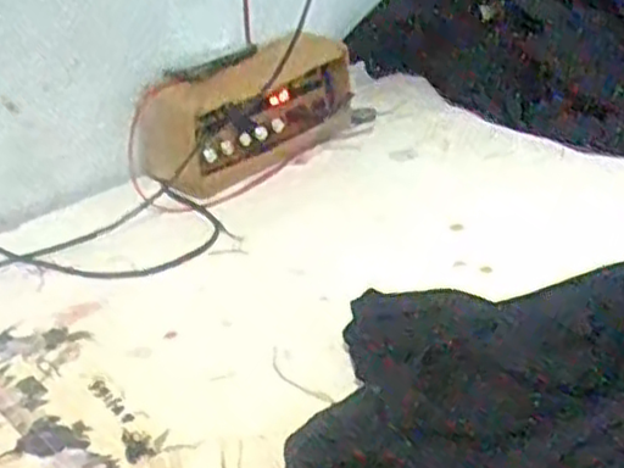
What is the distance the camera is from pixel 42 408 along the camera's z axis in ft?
1.61

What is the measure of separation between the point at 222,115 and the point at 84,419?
28.8 centimetres

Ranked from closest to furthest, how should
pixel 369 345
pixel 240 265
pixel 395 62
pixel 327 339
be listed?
pixel 369 345 < pixel 327 339 < pixel 240 265 < pixel 395 62

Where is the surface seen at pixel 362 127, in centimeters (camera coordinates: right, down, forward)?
(4.5, -9.5, 77.2)

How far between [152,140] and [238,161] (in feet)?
0.24

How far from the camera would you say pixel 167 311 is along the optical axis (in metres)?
0.56

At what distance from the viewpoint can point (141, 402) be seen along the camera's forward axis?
0.49 m

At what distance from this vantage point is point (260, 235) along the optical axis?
0.64 m

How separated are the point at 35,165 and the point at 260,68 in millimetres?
199

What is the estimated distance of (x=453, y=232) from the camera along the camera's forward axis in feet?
2.00

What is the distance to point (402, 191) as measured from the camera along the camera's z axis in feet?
2.19

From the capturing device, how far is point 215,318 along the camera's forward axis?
0.54 meters

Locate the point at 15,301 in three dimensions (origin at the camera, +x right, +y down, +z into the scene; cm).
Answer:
(-20.2, 4.6, 58.5)

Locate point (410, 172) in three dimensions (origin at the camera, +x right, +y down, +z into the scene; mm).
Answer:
(79, -49, 698)

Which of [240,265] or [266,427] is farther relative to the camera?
[240,265]

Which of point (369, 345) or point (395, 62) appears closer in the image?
point (369, 345)

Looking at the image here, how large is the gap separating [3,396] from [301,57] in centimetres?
37.9

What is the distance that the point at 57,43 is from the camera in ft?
2.03

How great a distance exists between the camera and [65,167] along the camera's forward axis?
0.73m

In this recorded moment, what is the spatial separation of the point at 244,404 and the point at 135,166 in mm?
285

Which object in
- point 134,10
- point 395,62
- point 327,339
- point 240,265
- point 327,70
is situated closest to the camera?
point 327,339

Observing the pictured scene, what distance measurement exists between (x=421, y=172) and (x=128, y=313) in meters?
0.26

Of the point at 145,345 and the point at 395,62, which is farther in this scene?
the point at 395,62
